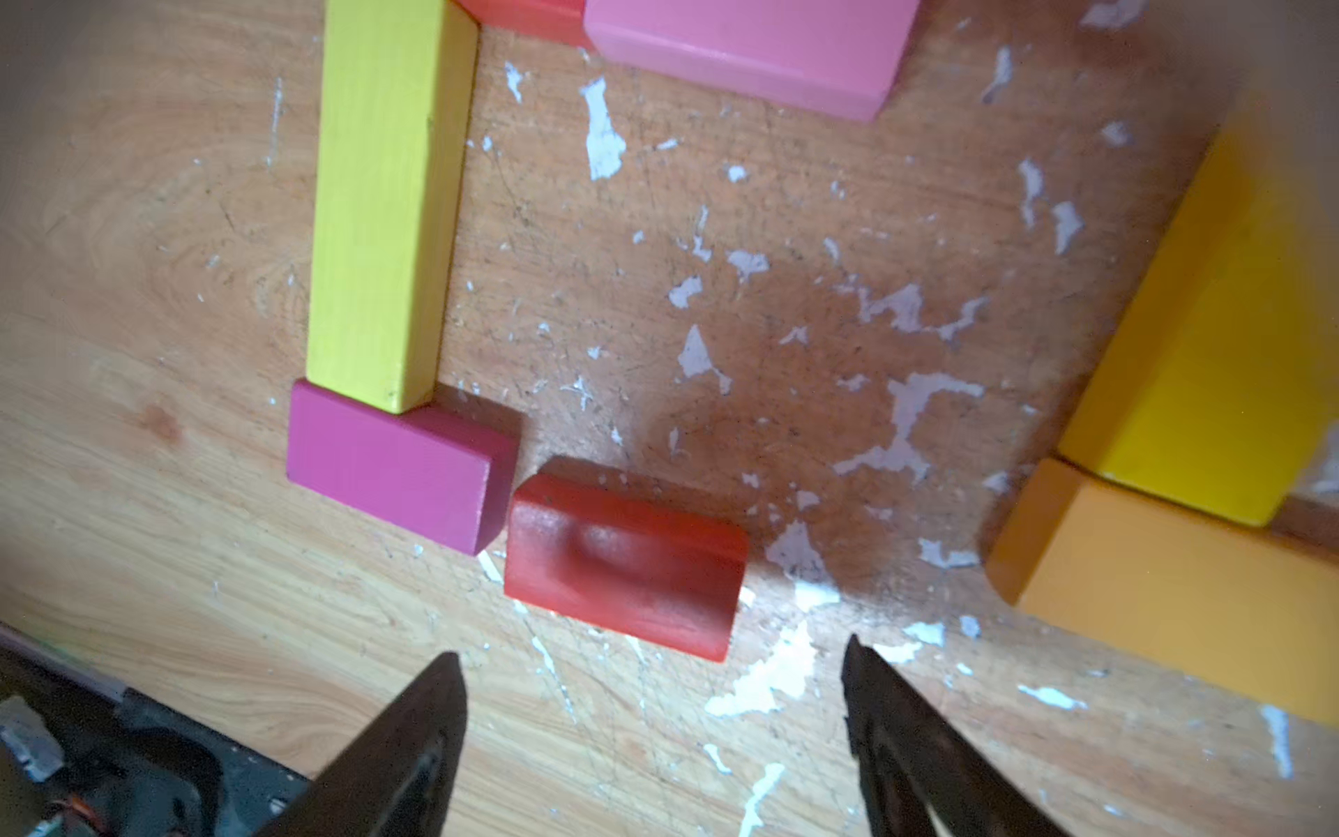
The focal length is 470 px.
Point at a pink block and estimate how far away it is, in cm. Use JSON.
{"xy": [754, 42], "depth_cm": 8.8}
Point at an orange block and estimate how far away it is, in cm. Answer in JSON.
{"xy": [1174, 588], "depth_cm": 9.1}
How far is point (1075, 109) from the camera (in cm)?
9.2
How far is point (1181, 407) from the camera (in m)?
0.085
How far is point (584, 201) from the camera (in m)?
0.115
